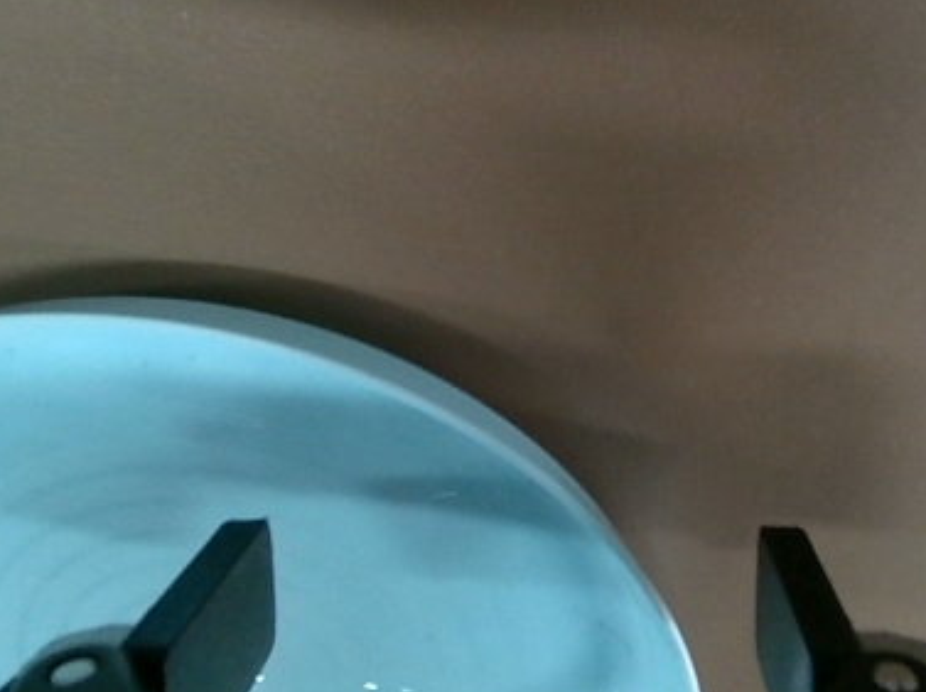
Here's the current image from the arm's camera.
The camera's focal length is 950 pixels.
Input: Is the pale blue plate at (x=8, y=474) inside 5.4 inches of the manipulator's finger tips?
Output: Yes.
